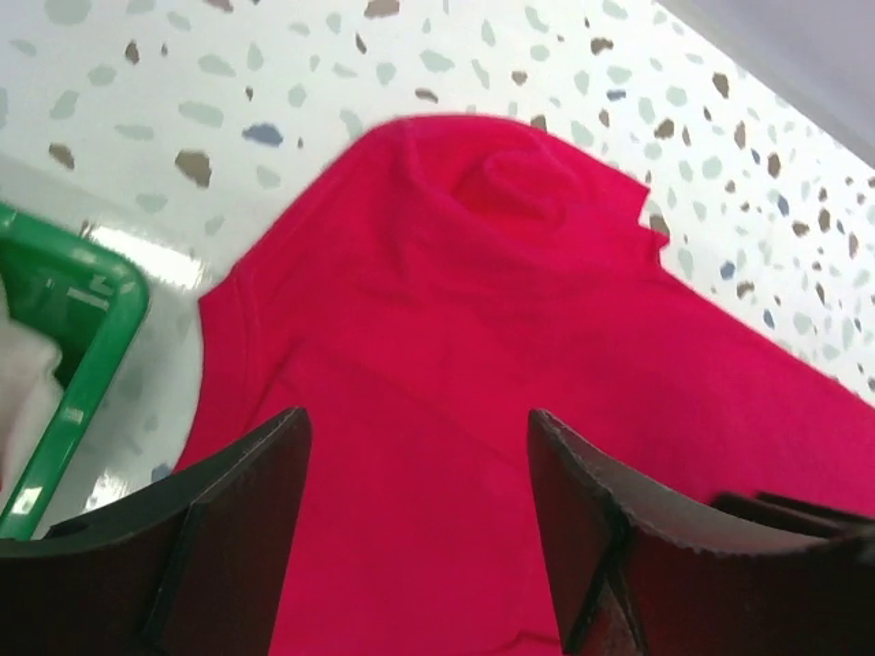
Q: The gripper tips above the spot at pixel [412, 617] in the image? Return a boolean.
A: True
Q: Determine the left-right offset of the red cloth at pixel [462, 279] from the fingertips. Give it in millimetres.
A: Right 19 mm
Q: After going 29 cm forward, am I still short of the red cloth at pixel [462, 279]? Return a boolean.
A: False
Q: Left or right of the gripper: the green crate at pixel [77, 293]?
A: Left
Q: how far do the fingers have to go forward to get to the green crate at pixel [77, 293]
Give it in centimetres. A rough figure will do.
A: Approximately 8 cm
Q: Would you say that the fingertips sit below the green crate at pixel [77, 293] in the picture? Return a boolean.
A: True
